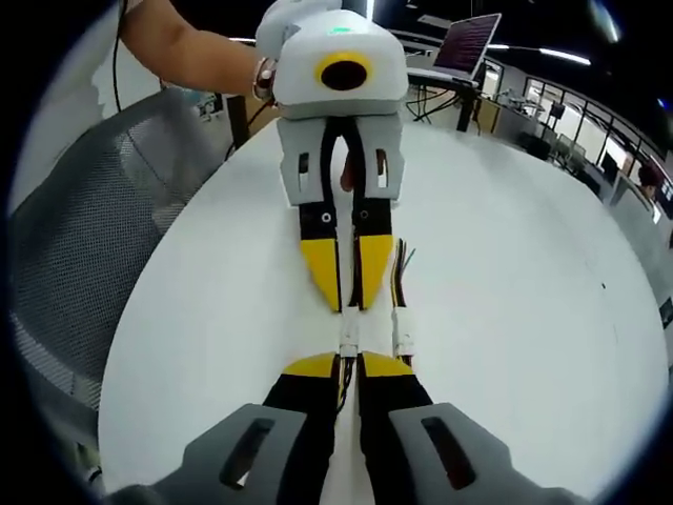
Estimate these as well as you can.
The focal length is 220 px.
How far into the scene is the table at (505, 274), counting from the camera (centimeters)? 16.7 cm
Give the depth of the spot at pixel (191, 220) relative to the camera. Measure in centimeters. 20.8 cm
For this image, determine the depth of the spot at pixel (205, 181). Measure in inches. 11.1 in
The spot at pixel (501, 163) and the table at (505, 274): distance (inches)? 13.4 in
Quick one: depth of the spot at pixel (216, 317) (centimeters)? 13.7 cm
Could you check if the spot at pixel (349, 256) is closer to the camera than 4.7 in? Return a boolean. False
